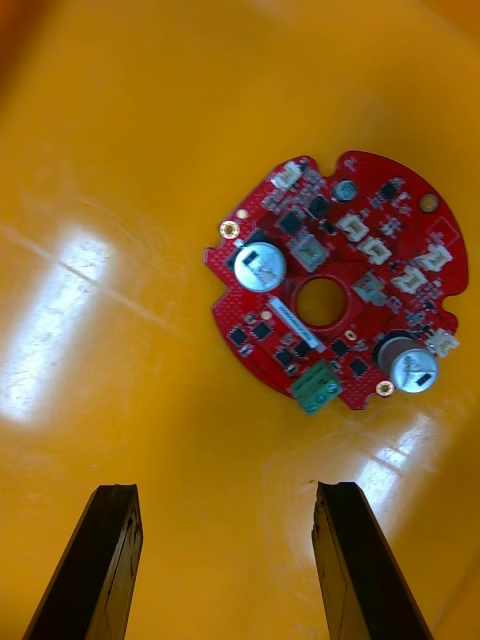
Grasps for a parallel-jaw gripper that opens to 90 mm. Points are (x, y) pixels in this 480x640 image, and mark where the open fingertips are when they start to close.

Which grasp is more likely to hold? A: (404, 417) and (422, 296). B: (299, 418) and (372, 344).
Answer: A

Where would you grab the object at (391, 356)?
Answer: [[362, 394], [442, 320]]

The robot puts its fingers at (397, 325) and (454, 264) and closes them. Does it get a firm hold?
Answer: No

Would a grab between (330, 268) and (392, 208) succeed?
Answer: Yes

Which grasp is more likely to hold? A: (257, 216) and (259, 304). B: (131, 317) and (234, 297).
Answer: A

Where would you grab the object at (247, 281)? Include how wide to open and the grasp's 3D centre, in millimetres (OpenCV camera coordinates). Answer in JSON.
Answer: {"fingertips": [[204, 273], [312, 250]], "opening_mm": 38, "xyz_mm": [9, -17, 136]}

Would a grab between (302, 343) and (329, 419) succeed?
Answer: Yes

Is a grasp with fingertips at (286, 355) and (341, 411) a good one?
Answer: Yes

